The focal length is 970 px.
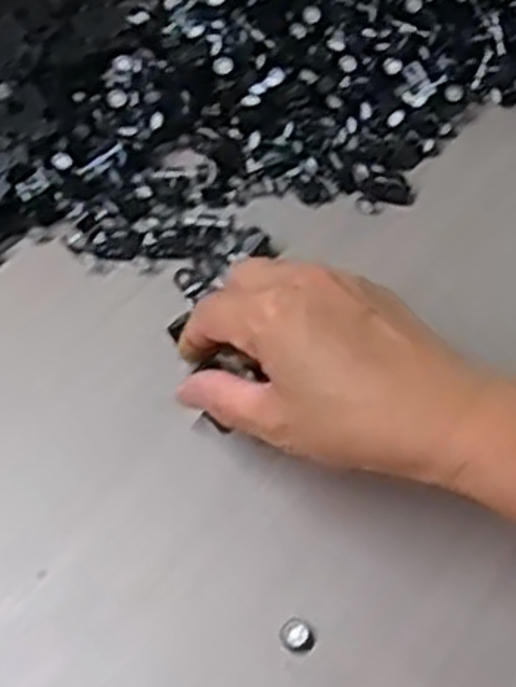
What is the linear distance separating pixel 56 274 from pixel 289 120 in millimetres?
155

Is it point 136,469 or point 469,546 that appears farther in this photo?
point 136,469

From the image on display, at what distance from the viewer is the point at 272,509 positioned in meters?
0.41

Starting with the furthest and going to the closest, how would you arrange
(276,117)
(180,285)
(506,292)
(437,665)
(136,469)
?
(506,292), (276,117), (180,285), (136,469), (437,665)

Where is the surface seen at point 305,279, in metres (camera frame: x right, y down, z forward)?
(0.019, -0.026, 0.383)

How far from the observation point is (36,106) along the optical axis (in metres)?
0.52

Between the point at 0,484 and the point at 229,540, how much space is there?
0.356 ft

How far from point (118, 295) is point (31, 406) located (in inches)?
2.67

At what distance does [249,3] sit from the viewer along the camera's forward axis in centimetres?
55.6

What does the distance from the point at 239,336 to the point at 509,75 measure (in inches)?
10.03

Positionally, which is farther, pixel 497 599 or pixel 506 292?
pixel 506 292

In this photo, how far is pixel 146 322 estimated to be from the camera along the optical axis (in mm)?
483

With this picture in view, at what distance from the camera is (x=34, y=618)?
39.8 centimetres

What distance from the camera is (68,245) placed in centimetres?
50.9

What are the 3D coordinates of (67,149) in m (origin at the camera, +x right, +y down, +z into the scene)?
(-0.102, -0.104, 0.519)

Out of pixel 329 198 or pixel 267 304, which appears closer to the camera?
pixel 267 304

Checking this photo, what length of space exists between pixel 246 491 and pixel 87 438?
0.08 metres

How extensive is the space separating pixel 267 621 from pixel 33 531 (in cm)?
10.8

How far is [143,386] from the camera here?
18.20 inches

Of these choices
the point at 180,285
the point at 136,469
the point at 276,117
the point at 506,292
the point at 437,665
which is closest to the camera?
the point at 437,665

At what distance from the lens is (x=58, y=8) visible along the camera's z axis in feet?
1.94

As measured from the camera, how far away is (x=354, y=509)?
395 millimetres

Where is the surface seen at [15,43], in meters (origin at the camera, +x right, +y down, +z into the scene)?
(-0.140, -0.173, 0.555)
